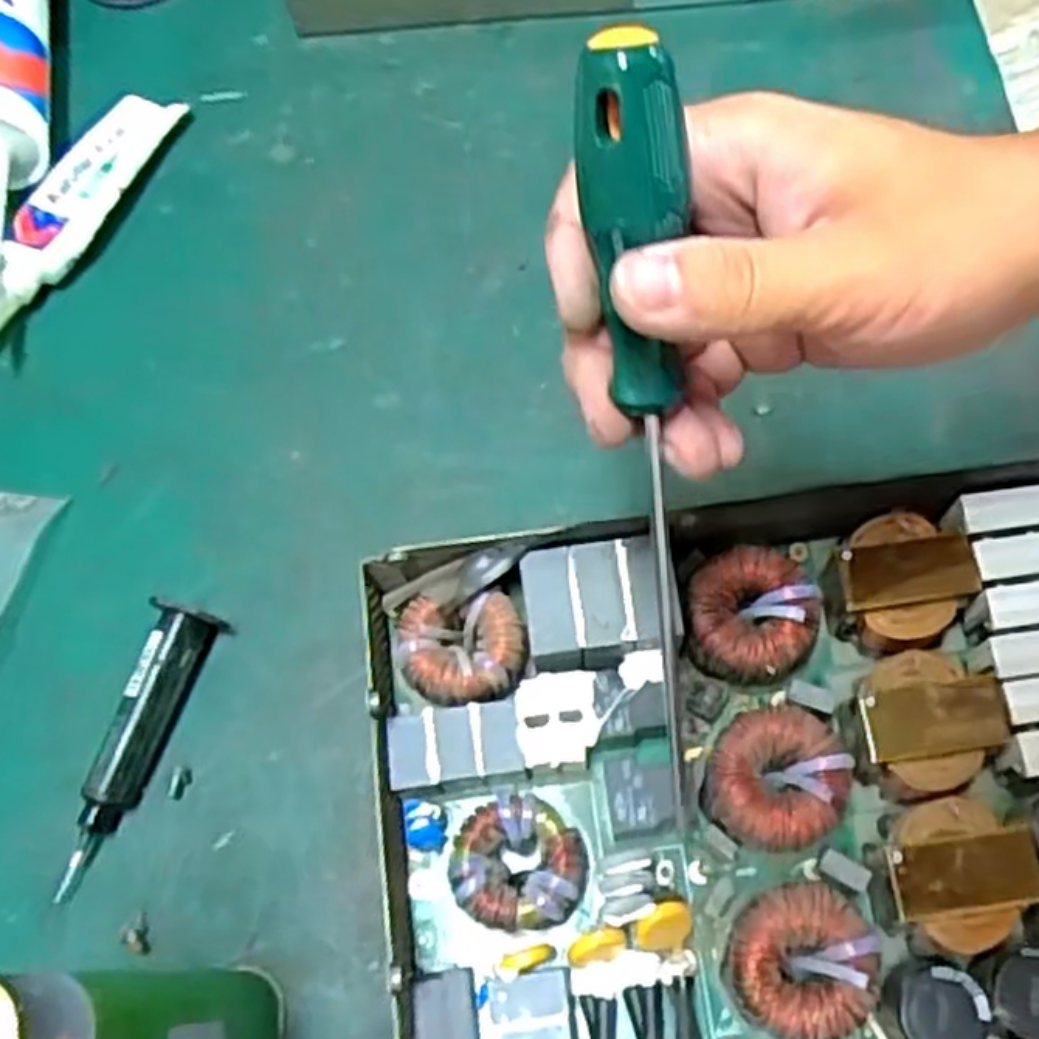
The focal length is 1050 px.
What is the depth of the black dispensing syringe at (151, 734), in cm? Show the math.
Edge pixels: (207, 611), (54, 900)
Physical size ≈ 12.3 cm
Size in pixels = √((207 − 54)² + (900 − 611)²) = 327 px
Depth = focal length × physical size / size in pixels = 1050 × 12.3 / 327 = 39.5 cm
